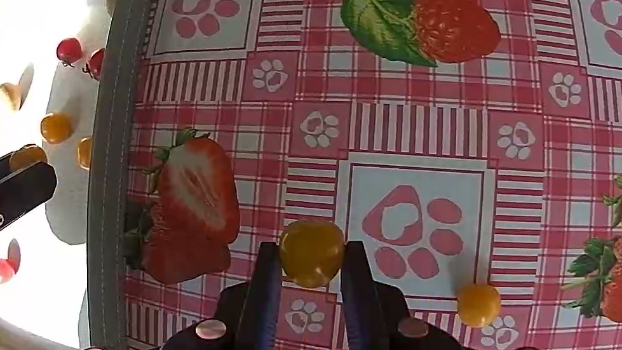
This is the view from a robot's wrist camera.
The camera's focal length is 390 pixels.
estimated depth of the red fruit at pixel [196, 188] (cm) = 20.8
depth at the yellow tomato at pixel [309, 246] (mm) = 115
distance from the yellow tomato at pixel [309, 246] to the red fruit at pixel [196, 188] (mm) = 112
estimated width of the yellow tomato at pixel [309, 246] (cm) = 1.9
